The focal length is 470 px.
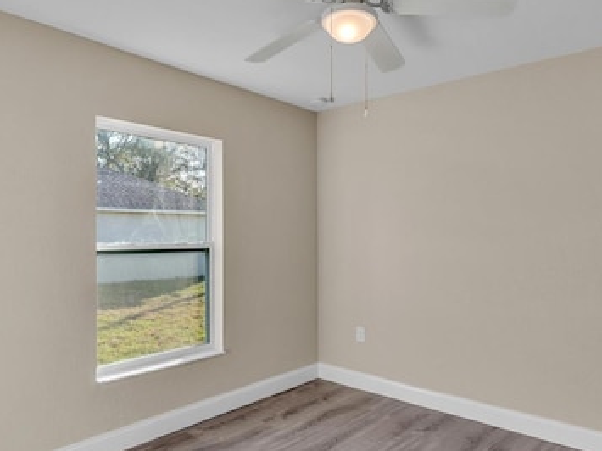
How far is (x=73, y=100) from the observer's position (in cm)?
268

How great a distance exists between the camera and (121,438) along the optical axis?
280cm

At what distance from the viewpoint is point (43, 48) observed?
256 centimetres

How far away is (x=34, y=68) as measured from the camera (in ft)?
8.32

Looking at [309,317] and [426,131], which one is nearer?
[426,131]

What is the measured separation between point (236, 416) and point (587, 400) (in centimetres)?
229

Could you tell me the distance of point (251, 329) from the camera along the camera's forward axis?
11.9ft

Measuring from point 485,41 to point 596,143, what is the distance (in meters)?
0.88

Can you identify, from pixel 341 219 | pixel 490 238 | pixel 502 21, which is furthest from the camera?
pixel 341 219

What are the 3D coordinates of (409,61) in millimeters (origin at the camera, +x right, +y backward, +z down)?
(692, -2956, -1030)

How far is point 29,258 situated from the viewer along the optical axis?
2500 millimetres

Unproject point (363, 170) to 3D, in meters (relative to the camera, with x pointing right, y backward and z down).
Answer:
(0.52, -3.84, -0.45)

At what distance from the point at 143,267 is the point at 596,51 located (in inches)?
120

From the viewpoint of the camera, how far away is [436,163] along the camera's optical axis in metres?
3.39

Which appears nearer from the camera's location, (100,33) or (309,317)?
(100,33)

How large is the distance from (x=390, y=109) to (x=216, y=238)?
5.48ft

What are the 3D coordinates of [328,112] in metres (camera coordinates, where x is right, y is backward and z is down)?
(0.25, -4.10, -0.98)

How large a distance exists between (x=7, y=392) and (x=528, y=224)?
3.10 meters

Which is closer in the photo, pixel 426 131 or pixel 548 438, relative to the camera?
pixel 548 438

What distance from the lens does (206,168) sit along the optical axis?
11.4 feet

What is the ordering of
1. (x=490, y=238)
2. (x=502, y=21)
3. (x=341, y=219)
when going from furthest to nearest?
(x=341, y=219) > (x=490, y=238) > (x=502, y=21)

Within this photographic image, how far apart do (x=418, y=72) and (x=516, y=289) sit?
5.19 feet

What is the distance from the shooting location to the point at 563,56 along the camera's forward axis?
9.17 ft
